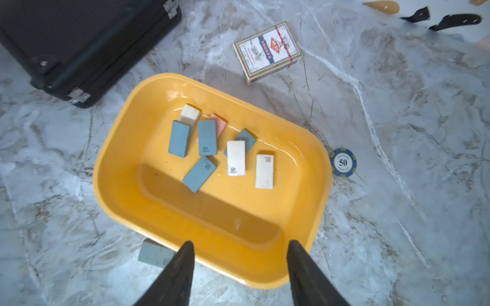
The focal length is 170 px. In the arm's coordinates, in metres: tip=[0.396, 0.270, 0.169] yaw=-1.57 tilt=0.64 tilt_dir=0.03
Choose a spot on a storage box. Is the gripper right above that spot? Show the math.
Storage box: pixel (119, 159)
Spot straight below the gripper: (245, 211)
Offset right in the picture ≈ -0.150 m
Offset up in the picture ≈ 0.060 m
Picture right, in the arm's axes = (cos(yaw), sin(yaw)) = (cos(-1.57), sin(-1.57)) = (0.001, -1.000)
Picture up, in the arm's axes = (-sin(yaw), cos(yaw)) = (1.000, 0.001)
Move = offset right · picture right + offset up · picture up = -0.150 · (0.001, -1.000) + 0.060 · (1.000, 0.001) = (0.060, 0.150) m
Target = tip + move = (0.396, 0.270) + (0.060, 0.150) = (0.456, 0.420) m
Distance to move = √(0.060² + 0.150²) = 0.162 m
Lined up (within 0.02 m)? 0.162 ≥ 0.02, so no
